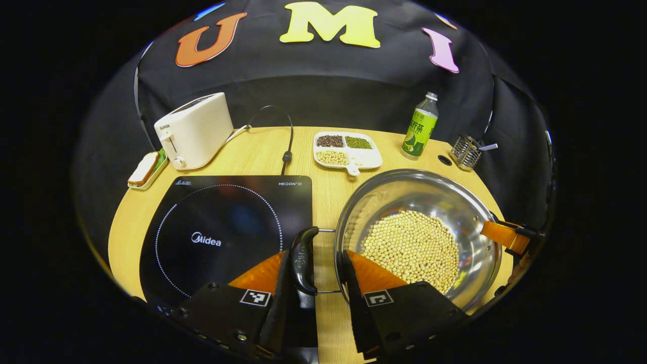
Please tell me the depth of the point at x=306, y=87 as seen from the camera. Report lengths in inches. 17.4 in
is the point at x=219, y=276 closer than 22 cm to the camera Yep
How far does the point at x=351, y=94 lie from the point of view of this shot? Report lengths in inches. 18.5 in
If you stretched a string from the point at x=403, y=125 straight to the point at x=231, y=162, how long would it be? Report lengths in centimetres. 59.5 cm
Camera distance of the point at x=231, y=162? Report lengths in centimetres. 32.3 cm
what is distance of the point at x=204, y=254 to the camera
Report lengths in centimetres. 13.4 cm
